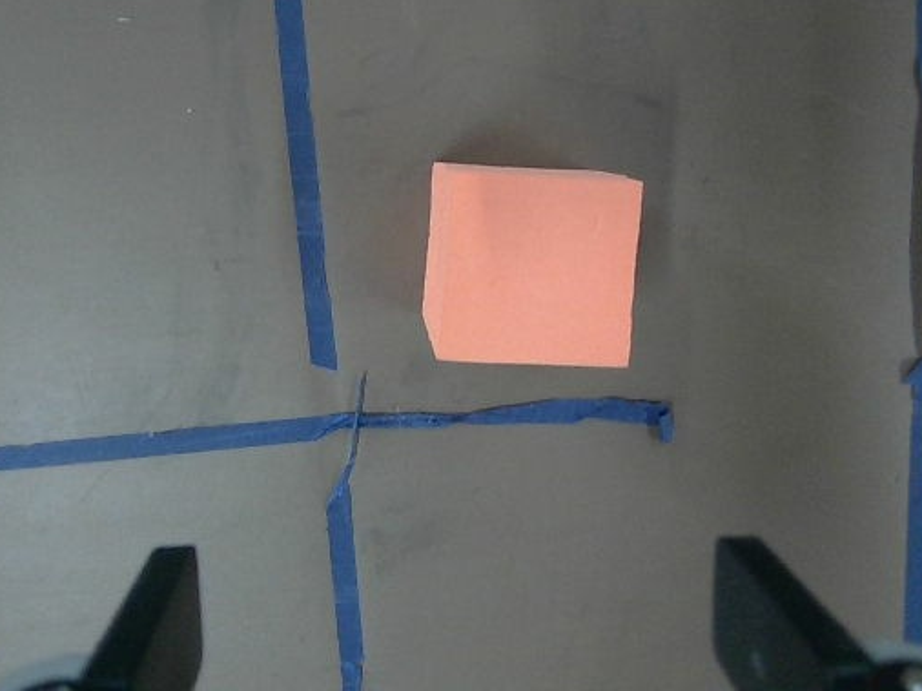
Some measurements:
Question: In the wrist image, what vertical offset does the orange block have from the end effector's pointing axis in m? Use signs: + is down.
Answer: -0.050

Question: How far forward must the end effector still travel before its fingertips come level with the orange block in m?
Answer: 0.109

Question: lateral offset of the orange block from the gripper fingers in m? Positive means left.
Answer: -0.032

